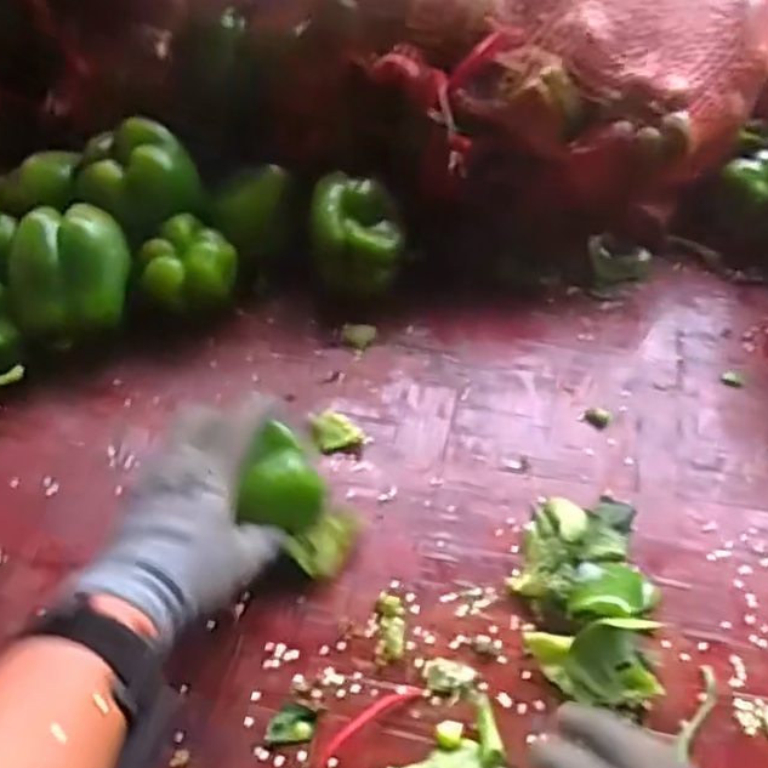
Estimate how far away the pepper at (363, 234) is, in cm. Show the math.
Edge pixels: (357, 177), (357, 297)
Physical span: about 9.8 cm
Apparent span = 297 - 177 = 120 px
Focal length: about 810 px
Depth = focal length * physical span / apparent span = 810 * 9.8 / 120 = 66.2 cm
